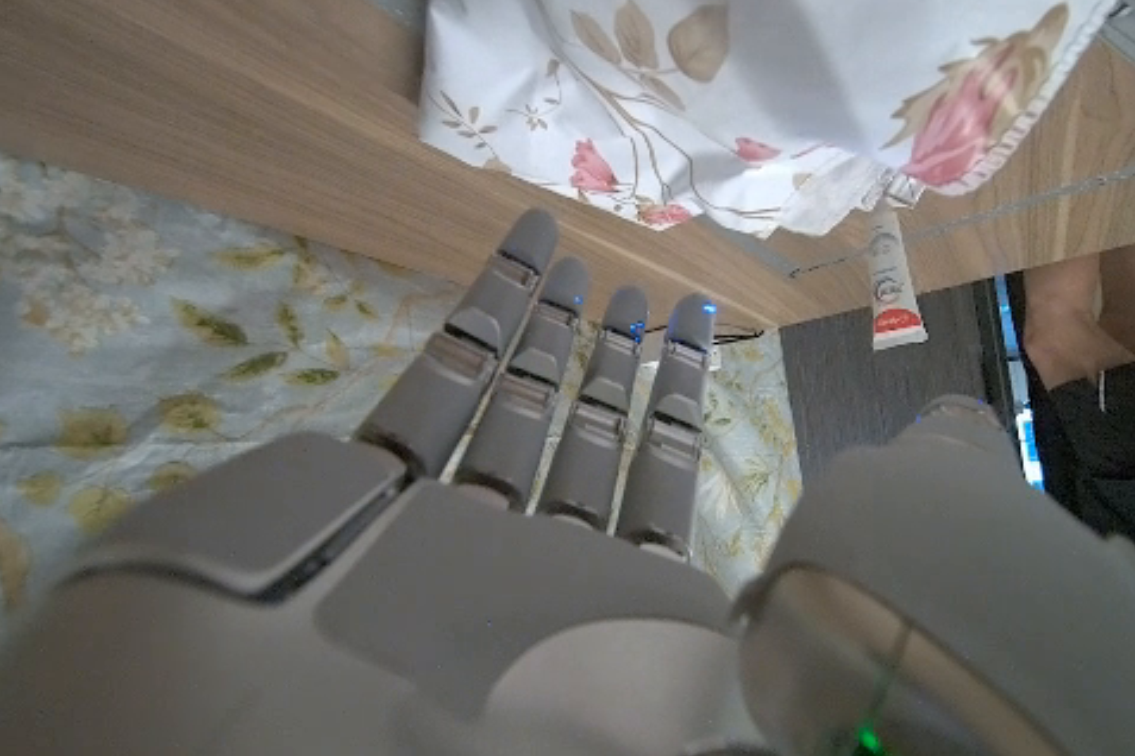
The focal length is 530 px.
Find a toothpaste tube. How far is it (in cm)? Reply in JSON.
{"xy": [895, 305], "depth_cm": 42.6}
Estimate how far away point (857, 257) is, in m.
0.584
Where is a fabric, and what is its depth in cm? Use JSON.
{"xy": [741, 86], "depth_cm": 15.7}
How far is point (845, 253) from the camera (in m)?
0.571
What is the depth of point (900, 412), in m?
1.796
